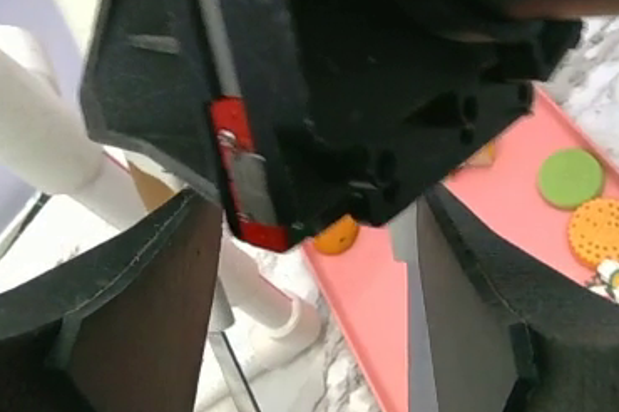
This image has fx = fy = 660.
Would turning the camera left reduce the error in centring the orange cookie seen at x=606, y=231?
no

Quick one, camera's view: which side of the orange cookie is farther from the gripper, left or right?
right

